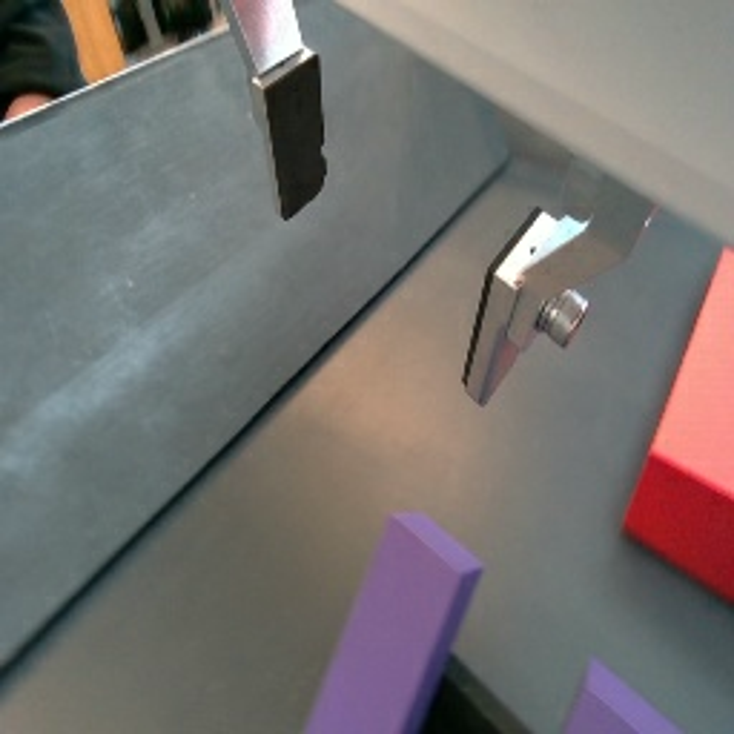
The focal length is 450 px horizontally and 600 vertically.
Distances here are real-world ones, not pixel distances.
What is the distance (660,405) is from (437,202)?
9.39 inches

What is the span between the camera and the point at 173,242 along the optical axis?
0.31 metres

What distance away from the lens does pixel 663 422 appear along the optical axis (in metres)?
0.22

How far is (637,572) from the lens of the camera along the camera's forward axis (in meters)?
0.23

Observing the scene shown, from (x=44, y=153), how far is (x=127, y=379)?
0.12m

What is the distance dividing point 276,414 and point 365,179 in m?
0.18

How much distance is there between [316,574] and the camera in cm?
25.1

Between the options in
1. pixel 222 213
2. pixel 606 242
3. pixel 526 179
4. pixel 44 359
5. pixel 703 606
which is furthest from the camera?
pixel 526 179

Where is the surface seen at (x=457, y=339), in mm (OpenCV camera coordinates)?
(77, -16, 351)

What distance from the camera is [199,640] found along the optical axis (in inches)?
9.29

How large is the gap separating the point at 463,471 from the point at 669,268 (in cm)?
24.9

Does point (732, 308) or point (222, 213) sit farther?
point (222, 213)

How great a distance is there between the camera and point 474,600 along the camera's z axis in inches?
9.22

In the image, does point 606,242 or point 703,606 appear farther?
point 703,606

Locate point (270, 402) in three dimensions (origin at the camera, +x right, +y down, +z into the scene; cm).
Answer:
(-6.5, 2.0, 33.0)

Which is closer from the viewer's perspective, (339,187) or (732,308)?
(732,308)

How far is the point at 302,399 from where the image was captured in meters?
0.33

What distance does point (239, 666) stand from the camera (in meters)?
0.23

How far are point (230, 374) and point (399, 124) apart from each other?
0.26 m

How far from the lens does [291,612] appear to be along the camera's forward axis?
240mm

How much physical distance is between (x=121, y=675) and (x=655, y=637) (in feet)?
0.88

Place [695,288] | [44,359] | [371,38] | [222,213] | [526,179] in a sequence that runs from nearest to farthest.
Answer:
[44,359] → [222,213] → [695,288] → [371,38] → [526,179]

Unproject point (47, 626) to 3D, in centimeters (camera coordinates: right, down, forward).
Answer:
(-17.4, 10.9, 24.7)
